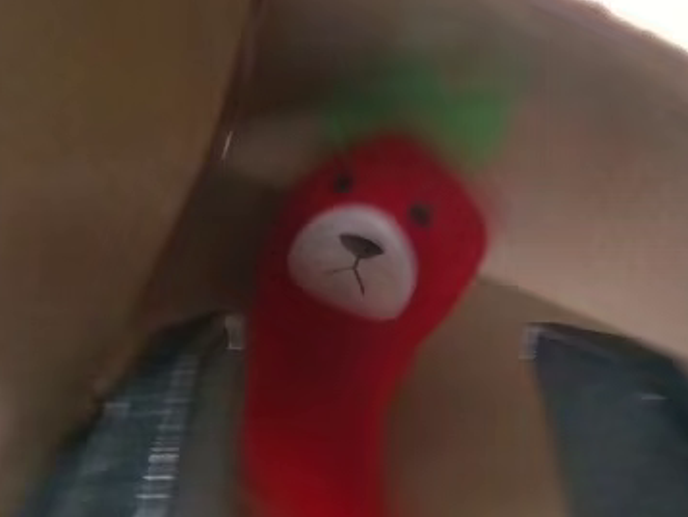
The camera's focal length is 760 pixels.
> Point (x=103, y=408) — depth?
about 7.3 centimeters
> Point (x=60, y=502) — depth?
about 6.2 centimeters
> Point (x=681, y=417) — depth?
about 7.7 centimeters
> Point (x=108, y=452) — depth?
about 6.6 centimeters
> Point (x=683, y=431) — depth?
about 7.5 centimeters
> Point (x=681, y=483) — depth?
about 7.2 centimeters
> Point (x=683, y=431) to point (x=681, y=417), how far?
about 0.2 centimeters
